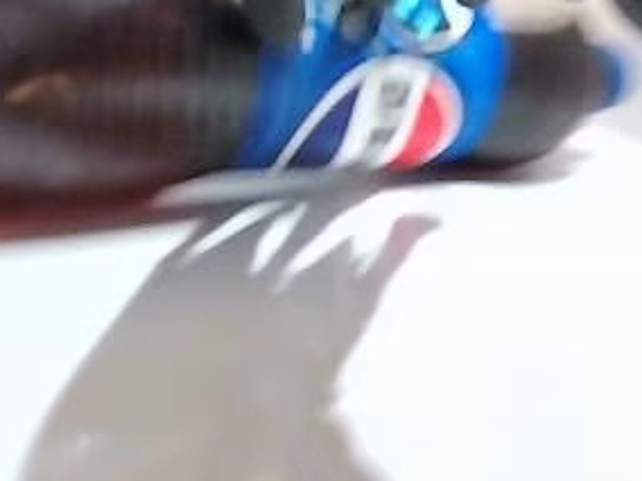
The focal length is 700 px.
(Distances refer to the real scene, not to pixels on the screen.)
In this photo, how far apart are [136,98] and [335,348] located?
2.68 inches

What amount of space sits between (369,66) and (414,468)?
101mm

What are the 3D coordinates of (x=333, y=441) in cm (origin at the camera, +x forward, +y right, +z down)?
(11.4, 0.2, 3.2)

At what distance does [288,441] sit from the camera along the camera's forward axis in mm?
112

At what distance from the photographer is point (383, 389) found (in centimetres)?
13.0

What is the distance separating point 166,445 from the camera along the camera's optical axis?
0.11 meters

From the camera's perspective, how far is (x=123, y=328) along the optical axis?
140 millimetres

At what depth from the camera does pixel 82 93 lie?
15.9 cm

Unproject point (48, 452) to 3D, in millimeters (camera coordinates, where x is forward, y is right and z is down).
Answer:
(106, -35, 28)

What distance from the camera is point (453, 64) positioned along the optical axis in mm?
188

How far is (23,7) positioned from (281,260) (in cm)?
7.5

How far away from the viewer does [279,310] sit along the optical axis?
0.503ft

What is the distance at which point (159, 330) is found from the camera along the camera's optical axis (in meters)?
0.14

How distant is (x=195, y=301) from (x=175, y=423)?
1.75 inches

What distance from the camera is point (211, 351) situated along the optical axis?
13.4 centimetres

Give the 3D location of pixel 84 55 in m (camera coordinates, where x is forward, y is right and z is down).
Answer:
(0.158, -0.048, -0.039)
